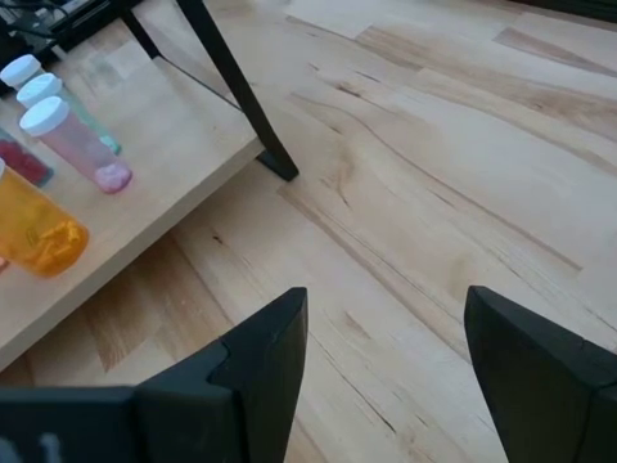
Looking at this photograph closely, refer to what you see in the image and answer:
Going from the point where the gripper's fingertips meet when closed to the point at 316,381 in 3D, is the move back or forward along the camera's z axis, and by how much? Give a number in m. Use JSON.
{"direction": "forward", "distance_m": 0.101}

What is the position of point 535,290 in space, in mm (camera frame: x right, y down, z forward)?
(109, 28, 193)

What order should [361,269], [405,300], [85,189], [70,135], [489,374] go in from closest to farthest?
1. [489,374]
2. [405,300]
3. [361,269]
4. [70,135]
5. [85,189]

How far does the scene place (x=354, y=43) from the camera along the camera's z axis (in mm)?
372

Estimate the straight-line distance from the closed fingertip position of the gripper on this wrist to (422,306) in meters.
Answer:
0.111

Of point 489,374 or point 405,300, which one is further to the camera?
point 405,300

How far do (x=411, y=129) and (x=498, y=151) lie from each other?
6.2 centimetres

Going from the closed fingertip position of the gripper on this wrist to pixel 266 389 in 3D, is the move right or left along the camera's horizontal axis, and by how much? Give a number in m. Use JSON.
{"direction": "left", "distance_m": 0.027}

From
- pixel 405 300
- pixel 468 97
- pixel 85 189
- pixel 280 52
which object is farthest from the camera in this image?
pixel 280 52

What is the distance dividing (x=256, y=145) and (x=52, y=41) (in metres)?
0.533

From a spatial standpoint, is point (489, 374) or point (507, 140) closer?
point (489, 374)

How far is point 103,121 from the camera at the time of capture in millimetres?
363

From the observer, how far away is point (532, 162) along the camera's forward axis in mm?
233

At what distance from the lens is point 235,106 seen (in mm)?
307

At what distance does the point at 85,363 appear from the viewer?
0.273 metres

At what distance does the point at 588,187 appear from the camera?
0.211 m

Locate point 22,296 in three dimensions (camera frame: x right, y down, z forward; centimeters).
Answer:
(-17.0, 3.9, 26.5)

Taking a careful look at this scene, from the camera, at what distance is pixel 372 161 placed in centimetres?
28.0

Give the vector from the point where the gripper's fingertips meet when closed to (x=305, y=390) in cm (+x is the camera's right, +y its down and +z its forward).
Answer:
(-2.2, 6.0, 10.1)

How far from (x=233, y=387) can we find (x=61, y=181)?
0.325 meters

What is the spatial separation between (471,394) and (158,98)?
314mm

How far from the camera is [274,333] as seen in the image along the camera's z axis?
0.079 metres

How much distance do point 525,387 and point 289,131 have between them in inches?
11.19

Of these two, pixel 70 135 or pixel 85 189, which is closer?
pixel 70 135

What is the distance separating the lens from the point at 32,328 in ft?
0.816

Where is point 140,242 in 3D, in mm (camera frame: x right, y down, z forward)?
(-101, 7, 263)

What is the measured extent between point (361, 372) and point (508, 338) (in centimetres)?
13.4
